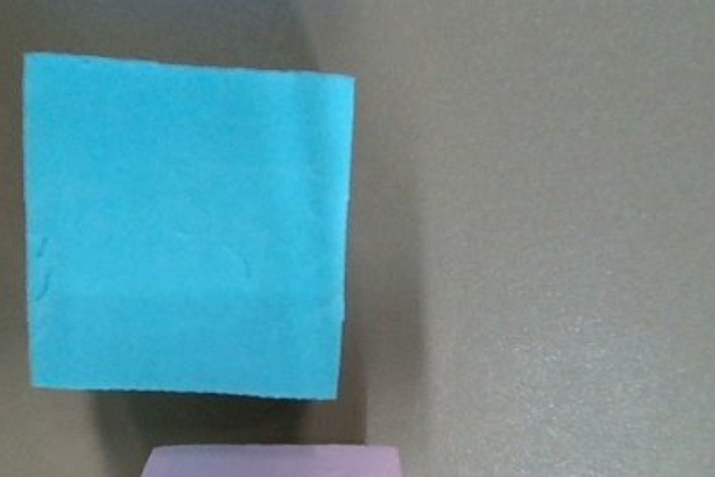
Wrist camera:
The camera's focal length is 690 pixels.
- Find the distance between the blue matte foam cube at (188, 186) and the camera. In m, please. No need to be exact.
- I'd estimate 0.12m.
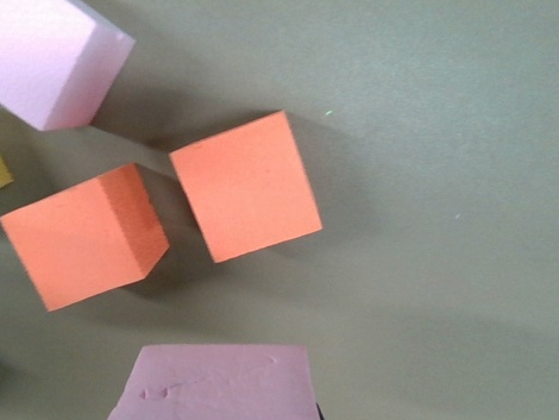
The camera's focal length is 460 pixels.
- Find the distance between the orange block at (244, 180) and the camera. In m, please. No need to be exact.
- I'd estimate 0.23m.
